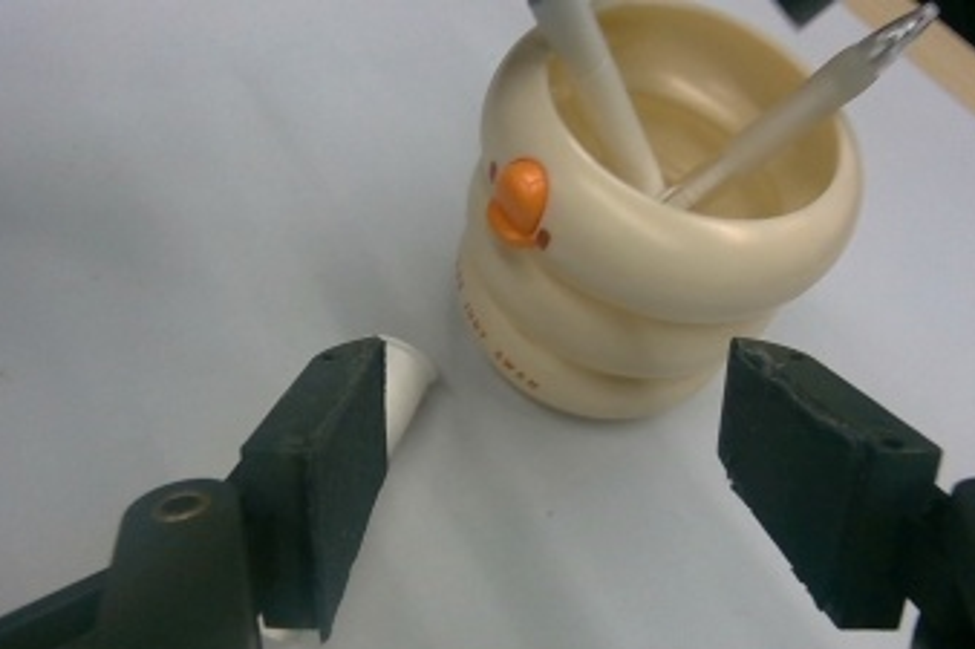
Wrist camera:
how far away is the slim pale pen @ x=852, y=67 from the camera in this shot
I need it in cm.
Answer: ~15 centimeters
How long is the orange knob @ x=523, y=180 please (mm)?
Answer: ~20 millimeters
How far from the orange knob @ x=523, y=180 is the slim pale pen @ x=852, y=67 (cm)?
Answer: ~9 centimeters
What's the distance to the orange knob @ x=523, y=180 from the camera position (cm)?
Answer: ~14 centimeters
